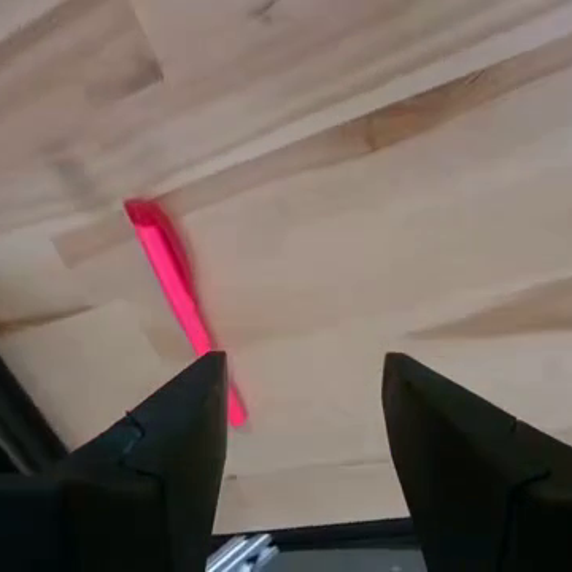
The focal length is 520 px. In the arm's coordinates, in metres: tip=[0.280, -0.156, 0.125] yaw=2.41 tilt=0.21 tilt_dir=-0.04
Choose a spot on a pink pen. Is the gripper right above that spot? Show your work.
Pink pen: at (154, 229)
Spot straight below the gripper: (339, 197)
Error right in the picture ≈ -0.084 m
Error up in the picture ≈ -0.017 m
Picture right, in the arm's axes = (cos(yaw), sin(yaw)) = (cos(2.41), sin(2.41)) = (-0.744, 0.668)
Picture up, in the arm's axes = (-sin(yaw), cos(yaw)) = (-0.668, -0.744)
Move = error right × picture right + error up × picture up = -0.084 × (-0.744, 0.668) + (-0.017) × (-0.668, -0.744) = (0.074, -0.043) m
Target = tip + move = (0.280, -0.156) + (0.074, -0.043) = (0.354, -0.199) m
Length of the move = √(0.074² + (-0.043)²) = 0.086 m
Lined up (within 0.02 m)? 0.086 ≥ 0.02, so no
